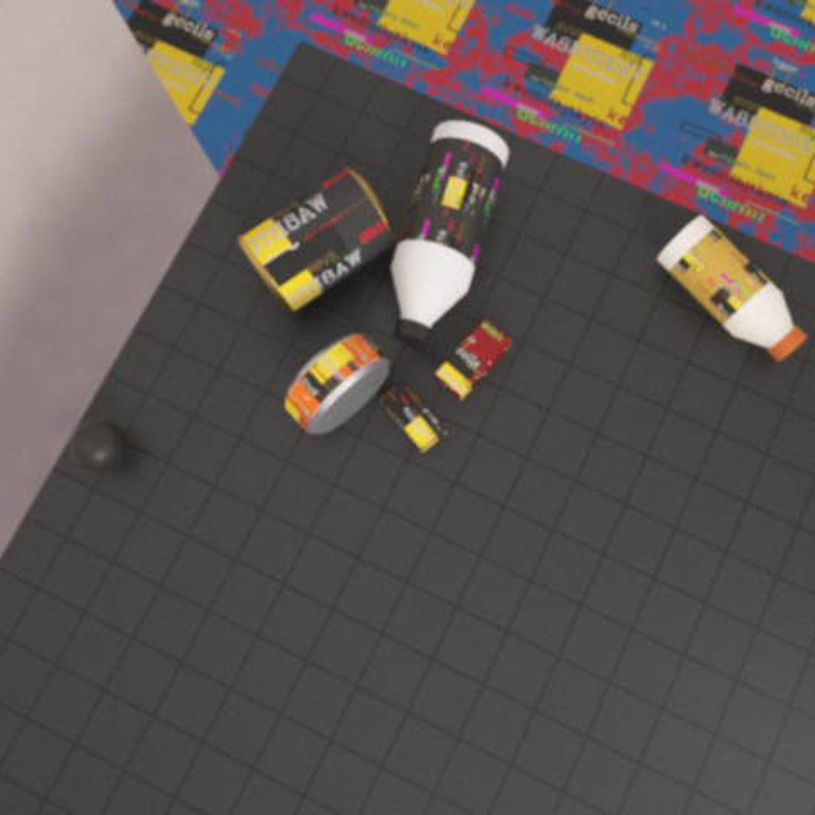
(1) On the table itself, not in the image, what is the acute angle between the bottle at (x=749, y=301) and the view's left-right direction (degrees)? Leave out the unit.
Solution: 49
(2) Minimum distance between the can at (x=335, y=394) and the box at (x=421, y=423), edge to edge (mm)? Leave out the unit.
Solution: 8
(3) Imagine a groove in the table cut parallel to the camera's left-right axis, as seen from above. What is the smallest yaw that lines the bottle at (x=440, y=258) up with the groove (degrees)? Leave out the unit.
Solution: 73
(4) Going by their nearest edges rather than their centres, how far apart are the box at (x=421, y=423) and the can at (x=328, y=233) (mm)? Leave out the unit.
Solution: 99
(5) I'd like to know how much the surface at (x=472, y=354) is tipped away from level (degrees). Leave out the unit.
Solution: 0
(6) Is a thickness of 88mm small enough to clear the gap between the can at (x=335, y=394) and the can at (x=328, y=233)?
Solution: No.
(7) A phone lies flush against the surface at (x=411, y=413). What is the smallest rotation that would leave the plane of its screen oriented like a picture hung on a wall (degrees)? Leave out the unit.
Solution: 90
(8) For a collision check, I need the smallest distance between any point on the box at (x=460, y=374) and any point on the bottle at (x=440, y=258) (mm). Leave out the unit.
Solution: 21
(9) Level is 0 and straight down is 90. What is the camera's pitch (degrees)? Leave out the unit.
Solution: 78
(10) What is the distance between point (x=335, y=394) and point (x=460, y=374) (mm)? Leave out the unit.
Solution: 117
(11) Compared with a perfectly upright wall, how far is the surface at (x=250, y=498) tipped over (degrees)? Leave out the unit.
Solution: 90
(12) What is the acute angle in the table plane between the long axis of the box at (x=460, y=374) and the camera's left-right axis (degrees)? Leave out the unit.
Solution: 48
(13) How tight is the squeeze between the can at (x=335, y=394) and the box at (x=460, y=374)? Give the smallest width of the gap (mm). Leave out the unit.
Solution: 39
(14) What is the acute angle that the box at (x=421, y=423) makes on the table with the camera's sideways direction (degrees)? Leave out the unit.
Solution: 51
